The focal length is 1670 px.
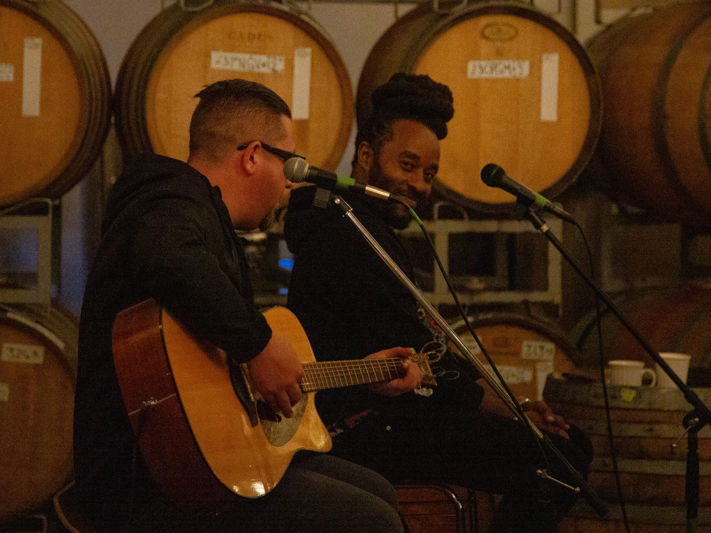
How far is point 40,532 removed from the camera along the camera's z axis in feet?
20.1

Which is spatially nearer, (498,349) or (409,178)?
(409,178)

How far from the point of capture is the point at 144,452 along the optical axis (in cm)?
318

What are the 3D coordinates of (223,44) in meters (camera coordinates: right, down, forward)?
(-0.48, -0.80, 6.04)

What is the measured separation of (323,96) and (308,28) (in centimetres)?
27

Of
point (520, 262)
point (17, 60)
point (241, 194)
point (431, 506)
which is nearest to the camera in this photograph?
point (241, 194)

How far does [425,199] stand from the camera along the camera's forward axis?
5771 millimetres

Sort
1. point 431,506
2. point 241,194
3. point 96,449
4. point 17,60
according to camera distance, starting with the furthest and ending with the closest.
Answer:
1. point 17,60
2. point 431,506
3. point 241,194
4. point 96,449

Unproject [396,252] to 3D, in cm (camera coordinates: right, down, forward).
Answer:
(12, -4, 480)

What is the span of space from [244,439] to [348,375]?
0.85 meters

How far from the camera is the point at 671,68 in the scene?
6900 mm

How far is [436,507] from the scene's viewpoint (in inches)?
192

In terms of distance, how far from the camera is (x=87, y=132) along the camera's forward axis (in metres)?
5.96

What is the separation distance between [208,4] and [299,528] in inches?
122

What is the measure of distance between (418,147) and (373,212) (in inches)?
17.1

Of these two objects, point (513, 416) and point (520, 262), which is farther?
point (520, 262)

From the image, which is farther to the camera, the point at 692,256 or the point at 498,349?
the point at 692,256

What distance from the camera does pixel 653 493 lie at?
5084mm

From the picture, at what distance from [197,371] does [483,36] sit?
3393mm

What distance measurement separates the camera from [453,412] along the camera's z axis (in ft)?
16.0

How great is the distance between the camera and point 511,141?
252 inches

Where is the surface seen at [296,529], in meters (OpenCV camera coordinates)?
(-0.12, 0.54, 3.40)

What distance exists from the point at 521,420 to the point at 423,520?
0.84 m
